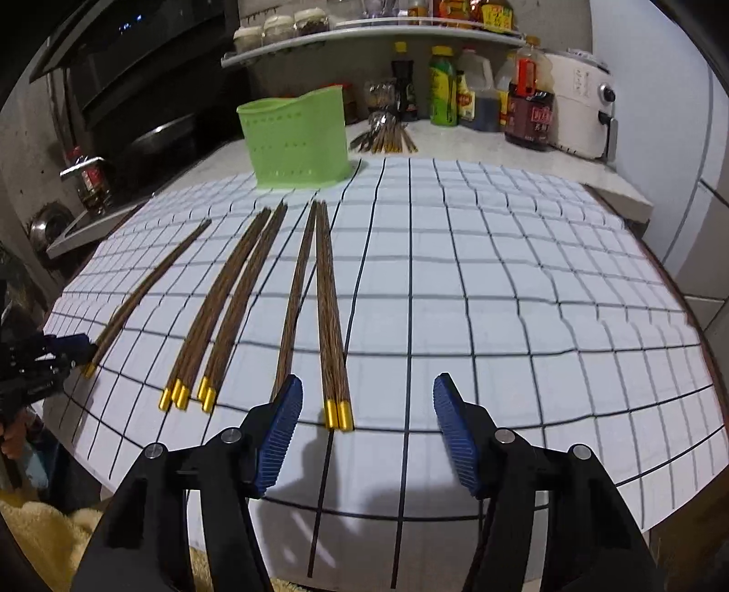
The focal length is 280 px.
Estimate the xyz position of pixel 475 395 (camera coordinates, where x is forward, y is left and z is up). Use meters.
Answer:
(0.148, -0.062, -0.048)

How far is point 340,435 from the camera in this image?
0.140m

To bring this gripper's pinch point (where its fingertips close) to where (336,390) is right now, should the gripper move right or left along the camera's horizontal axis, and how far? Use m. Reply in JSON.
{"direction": "left", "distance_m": 0.019}

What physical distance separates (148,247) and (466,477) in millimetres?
440

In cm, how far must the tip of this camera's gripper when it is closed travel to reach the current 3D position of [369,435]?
3.1

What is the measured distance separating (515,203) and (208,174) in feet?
2.023

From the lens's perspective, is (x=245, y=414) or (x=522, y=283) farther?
(x=522, y=283)

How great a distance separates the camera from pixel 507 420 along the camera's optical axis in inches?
5.32

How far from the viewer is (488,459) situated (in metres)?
0.066

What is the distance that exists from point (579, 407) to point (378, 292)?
162 mm

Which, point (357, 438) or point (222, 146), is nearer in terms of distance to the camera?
point (357, 438)

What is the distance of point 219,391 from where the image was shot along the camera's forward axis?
0.160 meters

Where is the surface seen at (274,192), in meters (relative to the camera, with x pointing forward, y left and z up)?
(0.355, 0.131, 0.166)

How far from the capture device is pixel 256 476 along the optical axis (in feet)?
0.200

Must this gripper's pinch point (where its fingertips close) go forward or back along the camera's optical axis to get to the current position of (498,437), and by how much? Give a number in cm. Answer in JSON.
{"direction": "back", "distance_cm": 5.8}

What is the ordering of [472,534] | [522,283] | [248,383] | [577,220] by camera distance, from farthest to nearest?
[577,220], [522,283], [248,383], [472,534]

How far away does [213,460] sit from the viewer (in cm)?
6.1

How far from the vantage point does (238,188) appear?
40.0cm

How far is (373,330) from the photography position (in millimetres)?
184

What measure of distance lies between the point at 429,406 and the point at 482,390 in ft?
0.107

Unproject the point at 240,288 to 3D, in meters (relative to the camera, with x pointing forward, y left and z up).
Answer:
(0.217, 0.106, 0.019)

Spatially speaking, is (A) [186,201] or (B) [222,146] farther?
(B) [222,146]

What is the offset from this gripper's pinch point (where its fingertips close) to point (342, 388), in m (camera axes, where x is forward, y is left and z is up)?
(0.026, 0.015, -0.007)

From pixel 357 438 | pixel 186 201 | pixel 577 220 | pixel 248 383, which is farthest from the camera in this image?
pixel 186 201

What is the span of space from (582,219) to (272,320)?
0.374m

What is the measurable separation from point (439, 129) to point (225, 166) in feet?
1.736

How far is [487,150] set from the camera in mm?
462
